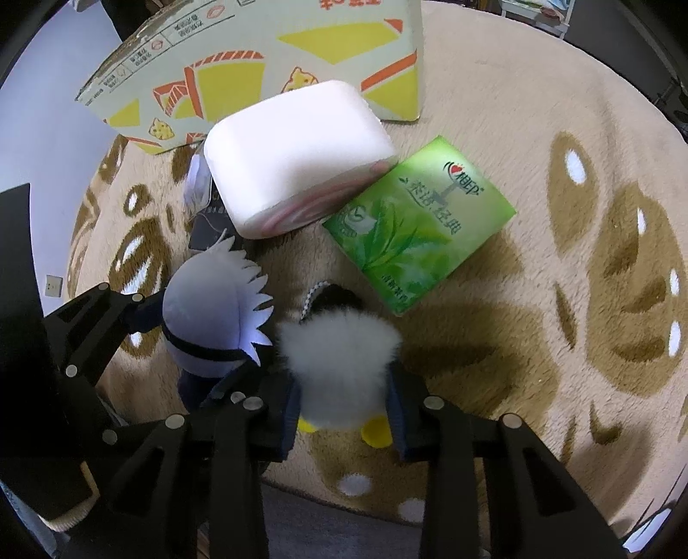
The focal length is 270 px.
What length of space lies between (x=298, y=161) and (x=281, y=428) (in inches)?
3.64

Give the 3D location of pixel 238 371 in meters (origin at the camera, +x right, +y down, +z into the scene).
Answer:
(-0.048, 0.040, 0.112)

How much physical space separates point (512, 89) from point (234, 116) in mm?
190

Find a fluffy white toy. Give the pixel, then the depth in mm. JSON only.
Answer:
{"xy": [340, 361], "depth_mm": 98}

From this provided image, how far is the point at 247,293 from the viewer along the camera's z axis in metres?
0.110

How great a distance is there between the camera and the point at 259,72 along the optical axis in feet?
0.331

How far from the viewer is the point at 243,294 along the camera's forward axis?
0.109 metres

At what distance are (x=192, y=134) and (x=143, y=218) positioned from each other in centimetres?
8.5

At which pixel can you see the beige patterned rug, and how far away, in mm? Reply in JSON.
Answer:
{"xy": [559, 301], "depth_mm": 108}

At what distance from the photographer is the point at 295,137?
9.2 centimetres

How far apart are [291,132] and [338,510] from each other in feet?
0.722

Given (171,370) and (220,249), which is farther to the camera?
(171,370)

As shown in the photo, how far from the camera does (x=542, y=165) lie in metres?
0.117

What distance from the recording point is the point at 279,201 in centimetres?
9.2

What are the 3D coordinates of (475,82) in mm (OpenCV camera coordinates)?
(96, -146, 132)

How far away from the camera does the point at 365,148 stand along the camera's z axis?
0.315 feet

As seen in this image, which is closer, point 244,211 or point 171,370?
point 244,211

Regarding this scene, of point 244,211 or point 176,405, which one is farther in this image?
point 176,405

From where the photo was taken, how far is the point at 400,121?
0.456ft

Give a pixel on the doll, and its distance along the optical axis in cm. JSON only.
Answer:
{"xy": [211, 314], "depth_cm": 10.5}
